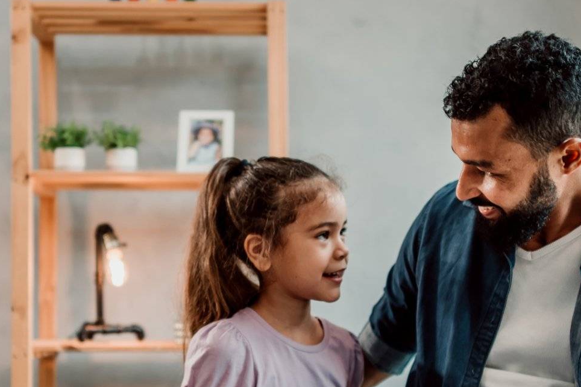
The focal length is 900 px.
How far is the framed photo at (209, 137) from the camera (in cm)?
226.8
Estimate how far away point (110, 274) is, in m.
2.33
